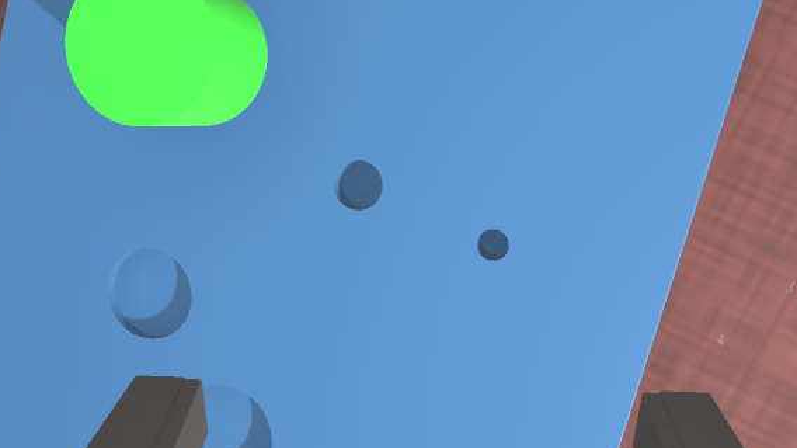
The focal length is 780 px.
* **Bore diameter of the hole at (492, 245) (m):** 0.008 m
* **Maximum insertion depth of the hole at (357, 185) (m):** 0.007 m
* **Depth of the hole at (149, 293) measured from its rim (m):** 0.004 m
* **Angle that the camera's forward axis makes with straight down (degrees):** 15°
